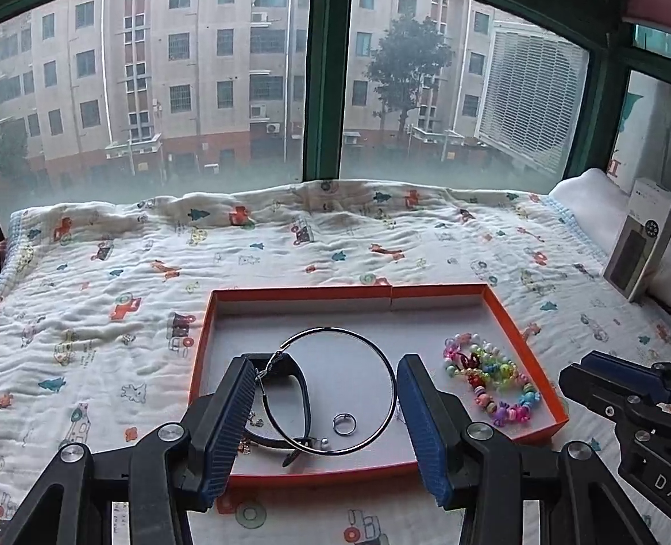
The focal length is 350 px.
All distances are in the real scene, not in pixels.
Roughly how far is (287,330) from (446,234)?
0.975 ft

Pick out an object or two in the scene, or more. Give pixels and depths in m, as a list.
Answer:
- orange tray [382, 312]: 0.371 m

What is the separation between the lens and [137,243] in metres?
0.43

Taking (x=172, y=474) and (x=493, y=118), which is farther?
(x=493, y=118)

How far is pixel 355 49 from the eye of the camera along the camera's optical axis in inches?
17.24

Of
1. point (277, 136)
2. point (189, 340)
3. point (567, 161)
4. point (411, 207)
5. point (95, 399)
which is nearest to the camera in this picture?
point (95, 399)

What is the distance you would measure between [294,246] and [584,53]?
74.5cm

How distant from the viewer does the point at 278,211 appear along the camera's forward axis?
0.49m

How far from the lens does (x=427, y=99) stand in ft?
1.70

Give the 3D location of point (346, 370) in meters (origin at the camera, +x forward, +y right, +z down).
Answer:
(0.306, 0.010, 0.087)

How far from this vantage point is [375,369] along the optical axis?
308 millimetres

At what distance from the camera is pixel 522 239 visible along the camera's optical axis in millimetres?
519

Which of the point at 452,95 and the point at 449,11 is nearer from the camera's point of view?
the point at 449,11

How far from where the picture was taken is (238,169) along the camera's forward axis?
509mm

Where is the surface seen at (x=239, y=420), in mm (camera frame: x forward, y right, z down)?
(99, -29, 45)

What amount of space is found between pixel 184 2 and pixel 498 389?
1.933 feet

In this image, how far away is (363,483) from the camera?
0.723 feet

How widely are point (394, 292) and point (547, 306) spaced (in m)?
0.21
